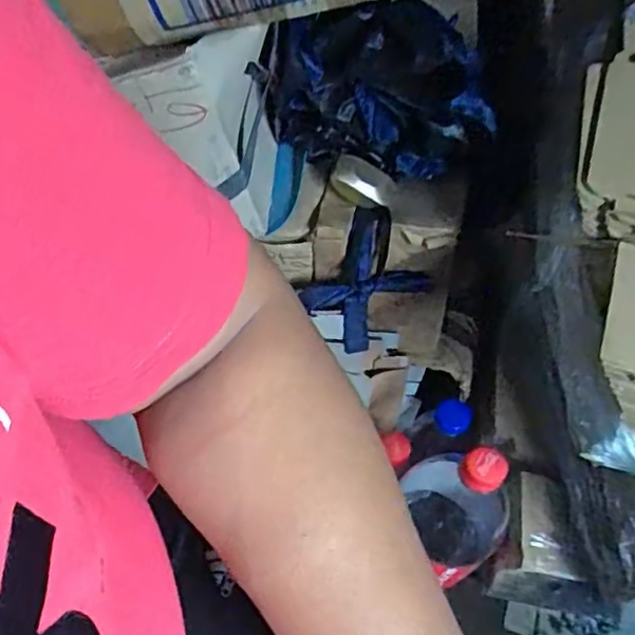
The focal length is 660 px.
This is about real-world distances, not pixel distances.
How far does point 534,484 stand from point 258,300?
1.398 feet

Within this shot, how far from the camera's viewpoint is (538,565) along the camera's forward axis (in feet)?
1.809

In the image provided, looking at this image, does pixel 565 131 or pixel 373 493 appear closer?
pixel 373 493

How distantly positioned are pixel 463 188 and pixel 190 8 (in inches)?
9.71

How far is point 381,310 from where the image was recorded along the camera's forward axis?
0.590 m

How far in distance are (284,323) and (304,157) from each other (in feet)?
1.125

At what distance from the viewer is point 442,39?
18.70 inches

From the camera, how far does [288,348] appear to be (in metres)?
0.244

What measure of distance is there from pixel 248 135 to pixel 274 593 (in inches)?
14.35

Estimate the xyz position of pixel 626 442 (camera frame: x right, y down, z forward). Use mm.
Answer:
(156, 67, 368)

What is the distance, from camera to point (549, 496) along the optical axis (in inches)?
23.07

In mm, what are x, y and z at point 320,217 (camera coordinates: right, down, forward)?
(-1, -75, 517)

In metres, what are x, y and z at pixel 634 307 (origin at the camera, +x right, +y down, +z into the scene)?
(0.163, -0.003, 0.382)

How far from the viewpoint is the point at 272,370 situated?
0.238 metres

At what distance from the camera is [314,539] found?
0.219 meters

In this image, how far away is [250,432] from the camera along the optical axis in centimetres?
22.8

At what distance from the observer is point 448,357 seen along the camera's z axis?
2.064ft

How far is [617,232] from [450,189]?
0.160 metres

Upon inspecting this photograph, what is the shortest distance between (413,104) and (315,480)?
14.40 inches
